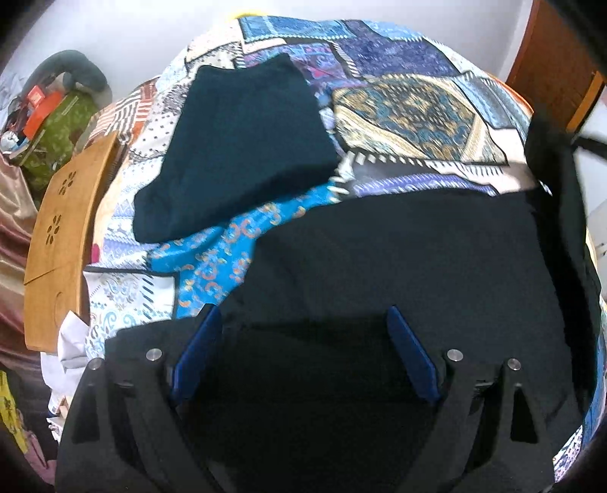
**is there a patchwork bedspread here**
yes

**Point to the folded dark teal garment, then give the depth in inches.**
x=235, y=151, 9.2 inches

